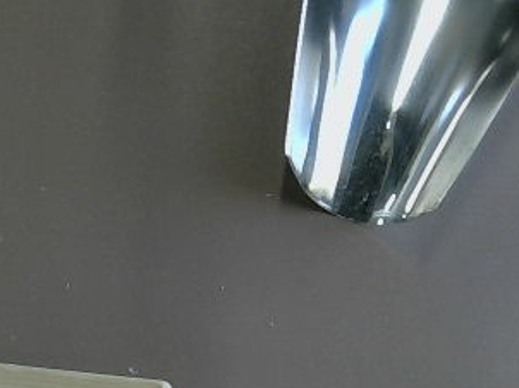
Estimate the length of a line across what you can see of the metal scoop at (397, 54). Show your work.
Real size ≈ 9.0 cm
Edge pixels: (299, 41), (517, 70)
Apparent size = √((517 − 299)² + (70 − 41)²) = 220 px
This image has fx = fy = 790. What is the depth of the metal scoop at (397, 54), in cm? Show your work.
Distance from the camera = focal length × real size ÷ apparent size = 790 × 9.0 ÷ 220 = 32.3 cm
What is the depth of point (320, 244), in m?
0.344
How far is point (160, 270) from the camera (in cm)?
34.5
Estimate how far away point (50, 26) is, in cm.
35.3
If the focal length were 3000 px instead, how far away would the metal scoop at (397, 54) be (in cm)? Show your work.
Distance from the camera = focal length × real size ÷ apparent size = 3000 × 9.0 ÷ 220 = 122.7 cm
